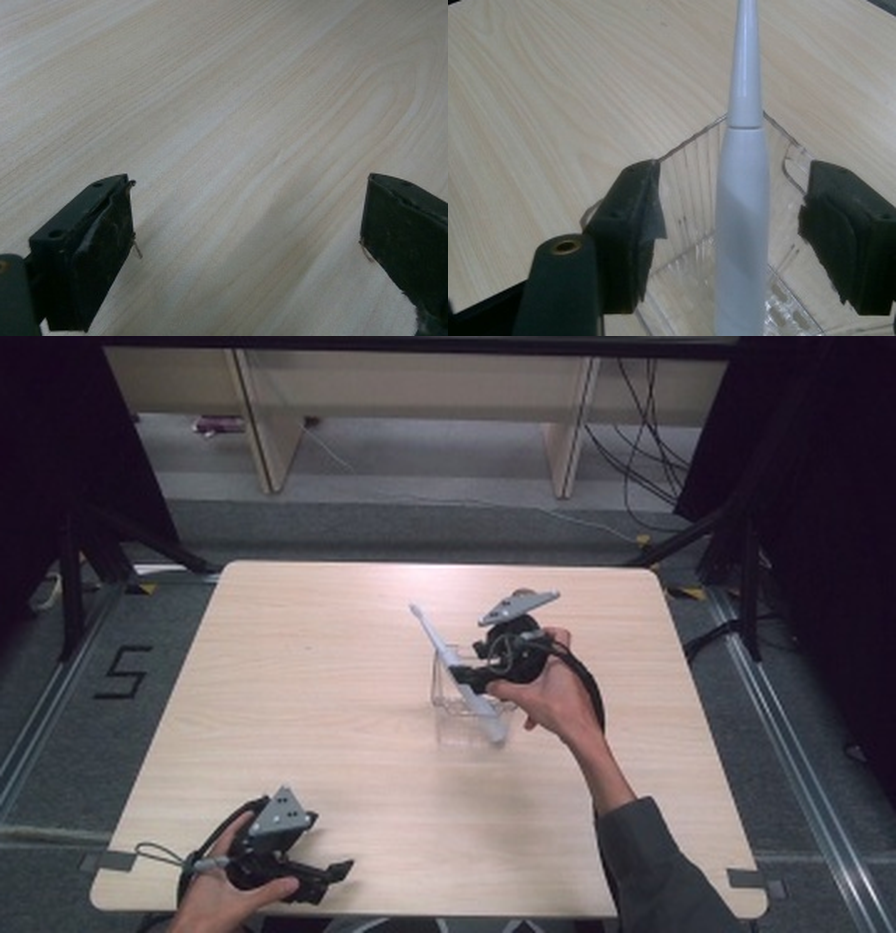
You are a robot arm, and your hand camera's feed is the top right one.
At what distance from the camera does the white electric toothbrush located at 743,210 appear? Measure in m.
0.132 metres
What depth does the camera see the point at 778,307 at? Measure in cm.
20.9 centimetres
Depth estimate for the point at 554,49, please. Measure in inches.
14.0 inches
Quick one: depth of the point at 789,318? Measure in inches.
8.1 inches
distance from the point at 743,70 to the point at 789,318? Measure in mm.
160 millimetres
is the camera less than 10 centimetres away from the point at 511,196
nope
